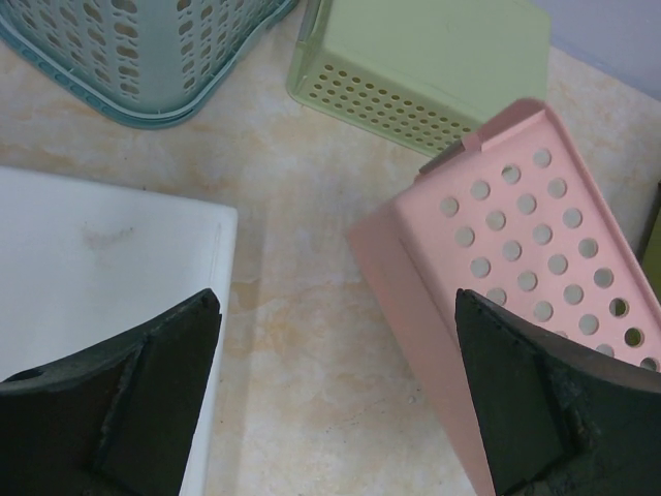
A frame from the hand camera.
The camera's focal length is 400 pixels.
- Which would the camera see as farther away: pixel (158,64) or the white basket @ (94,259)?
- pixel (158,64)
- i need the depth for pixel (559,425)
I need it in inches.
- 3.1 in
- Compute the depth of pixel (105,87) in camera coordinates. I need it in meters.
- 0.345 m
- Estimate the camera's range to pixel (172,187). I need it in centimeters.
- 37.4 cm
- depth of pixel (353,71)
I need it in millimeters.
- 385 mm
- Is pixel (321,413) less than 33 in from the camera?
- yes
